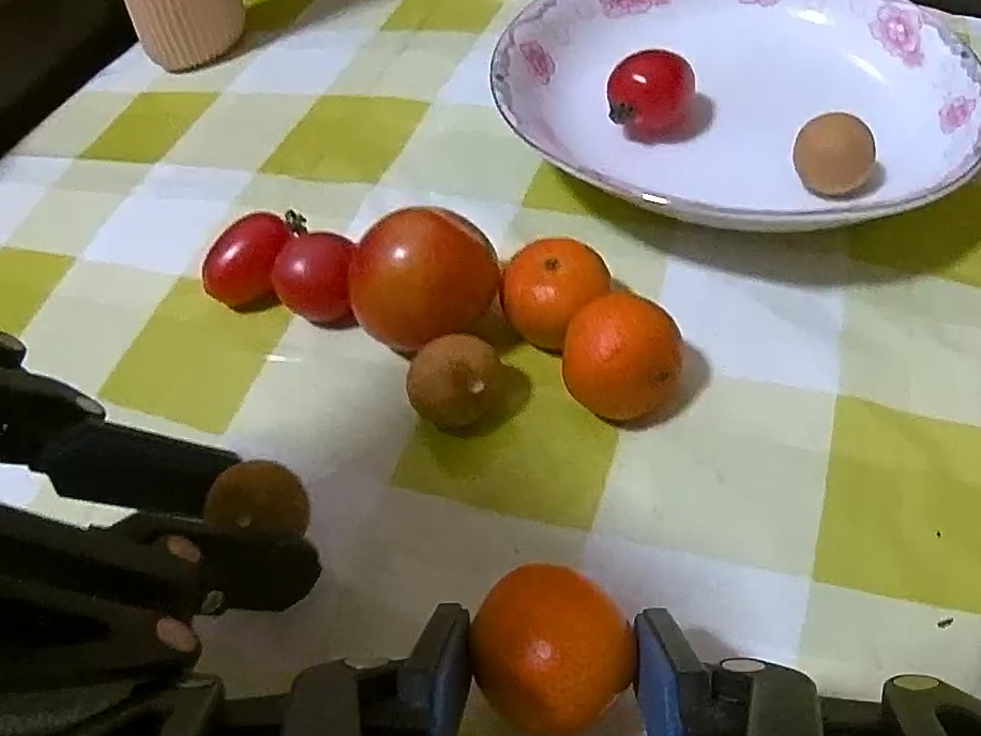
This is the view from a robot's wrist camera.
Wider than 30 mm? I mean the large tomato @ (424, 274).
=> Yep
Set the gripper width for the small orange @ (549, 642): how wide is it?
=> About 29 mm
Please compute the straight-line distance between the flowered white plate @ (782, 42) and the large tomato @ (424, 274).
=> About 202 mm
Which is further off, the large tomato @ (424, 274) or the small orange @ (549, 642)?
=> The large tomato
